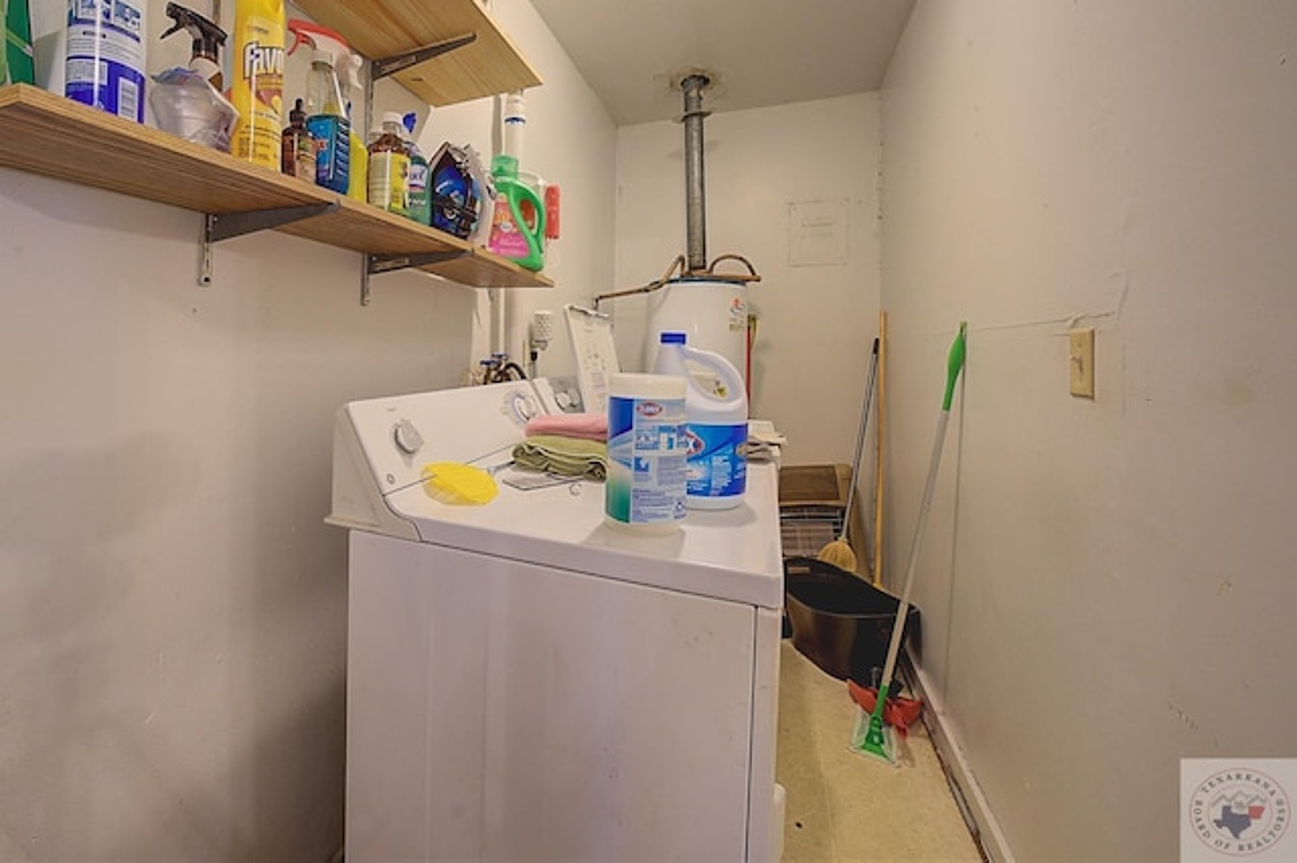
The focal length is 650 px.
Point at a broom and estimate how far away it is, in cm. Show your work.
Location: (876, 720)
Edge pixels: (876, 756), (961, 323)
Span in the image = sqrt((961 - 876)**2 + (756 - 323)**2) = 441 px
Actual span ~ 113.0 cm
Distance from the camera = focal length * actual span / span in the image = 650 * 113.0 / 441 = 166.6 cm
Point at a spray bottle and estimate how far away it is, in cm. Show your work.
Location: (347, 86)
Edge pixels: (319, 25), (365, 199)
Span in the image = sqrt((365 - 319)**2 + (199 - 25)**2) = 180 px
Actual span ~ 29.8 cm
Distance from the camera = focal length * actual span / span in the image = 650 * 29.8 / 180 = 107.6 cm
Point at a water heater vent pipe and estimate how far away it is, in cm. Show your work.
Location: (696, 173)
Edge pixels: (694, 73), (696, 272)
Span in the image = sqrt((696 - 694)**2 + (272 - 73)**2) = 199 px
Actual span ~ 77.7 cm
Distance from the camera = focal length * actual span / span in the image = 650 * 77.7 / 199 = 253.8 cm
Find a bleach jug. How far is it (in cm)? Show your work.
Location: (710, 422)
Edge pixels: (681, 333), (728, 507)
Span in the image = sqrt((728 - 681)**2 + (507 - 333)**2) = 180 px
Actual span ~ 27.9 cm
Distance from the camera = focal length * actual span / span in the image = 650 * 27.9 / 180 = 100.8 cm
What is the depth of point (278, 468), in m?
1.13
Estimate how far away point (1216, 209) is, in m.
0.83
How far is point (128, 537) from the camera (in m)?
0.93
